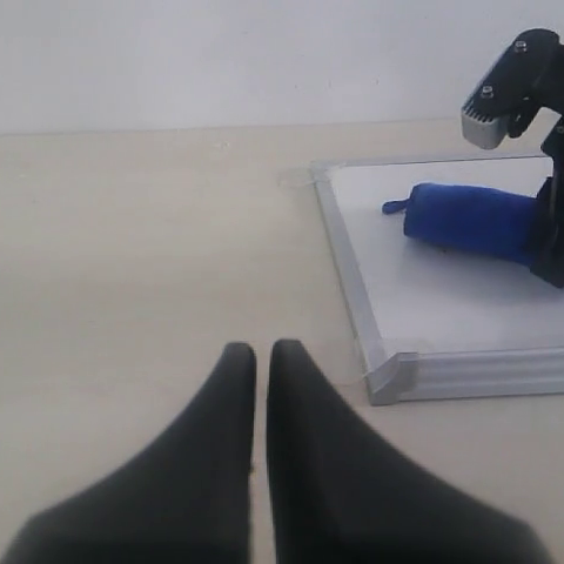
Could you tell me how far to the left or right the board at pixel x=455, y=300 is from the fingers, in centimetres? 13.0 cm right, more or less.
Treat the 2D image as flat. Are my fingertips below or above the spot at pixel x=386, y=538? The fingertips appear above the spot at pixel x=386, y=538 in the 2D image.
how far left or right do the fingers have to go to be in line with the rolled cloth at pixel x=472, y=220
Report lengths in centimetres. From here, 15.0 cm right.
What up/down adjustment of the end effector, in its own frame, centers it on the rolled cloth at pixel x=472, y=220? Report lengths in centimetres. Move the gripper 5.2 cm down.
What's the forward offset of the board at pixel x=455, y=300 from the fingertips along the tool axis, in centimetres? Roughly 26.3 cm ahead of the tips.
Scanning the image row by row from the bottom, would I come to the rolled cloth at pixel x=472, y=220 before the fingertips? No.
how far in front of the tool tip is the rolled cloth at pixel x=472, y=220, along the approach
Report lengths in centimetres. 30.4 cm along the approach axis.
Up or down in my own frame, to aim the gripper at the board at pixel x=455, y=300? Move the gripper down.
